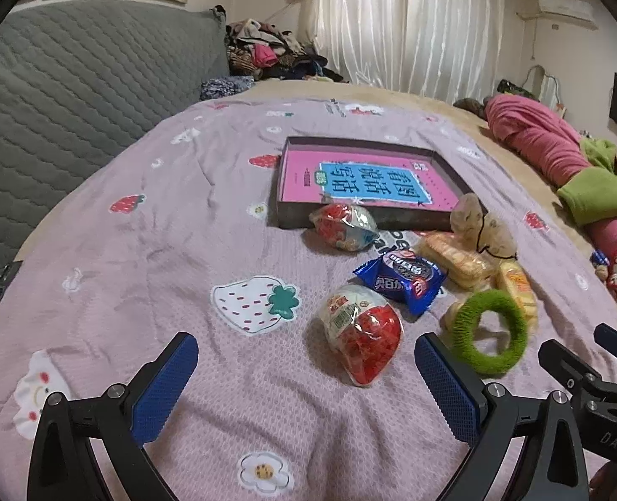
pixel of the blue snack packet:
(401, 279)
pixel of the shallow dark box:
(411, 217)
